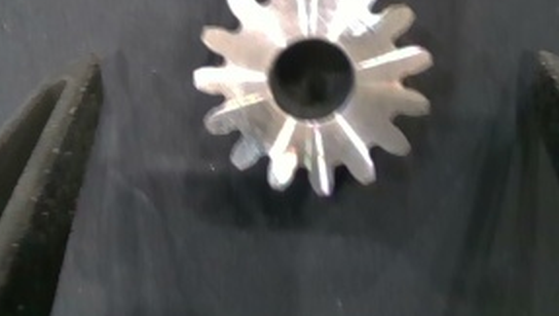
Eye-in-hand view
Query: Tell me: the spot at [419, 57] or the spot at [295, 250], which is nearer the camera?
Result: The spot at [419, 57]
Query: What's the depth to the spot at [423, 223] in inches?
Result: 5.6 inches
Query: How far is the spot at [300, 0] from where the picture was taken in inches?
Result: 4.6 inches
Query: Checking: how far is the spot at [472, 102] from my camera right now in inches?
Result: 5.3 inches
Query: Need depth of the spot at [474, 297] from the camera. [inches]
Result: 5.8 inches
